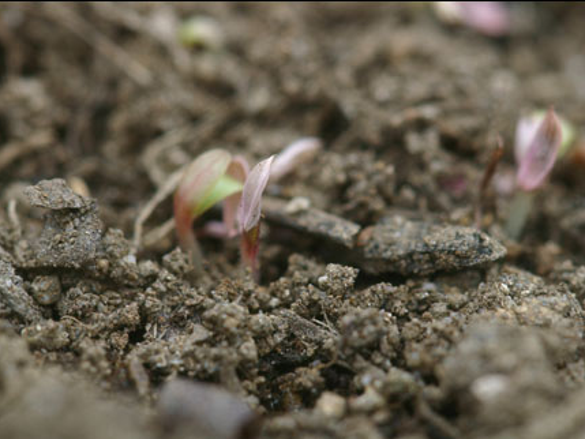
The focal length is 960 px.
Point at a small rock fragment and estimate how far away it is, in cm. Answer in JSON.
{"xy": [424, 248], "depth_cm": 10.5}
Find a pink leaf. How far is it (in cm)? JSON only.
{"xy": [195, 192], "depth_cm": 10.4}
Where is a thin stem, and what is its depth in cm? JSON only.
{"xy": [518, 213], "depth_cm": 11.7}
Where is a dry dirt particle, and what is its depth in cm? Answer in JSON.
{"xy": [64, 225], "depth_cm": 10.2}
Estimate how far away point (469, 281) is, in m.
0.11
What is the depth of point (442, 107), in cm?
12.7
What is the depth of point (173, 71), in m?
0.14
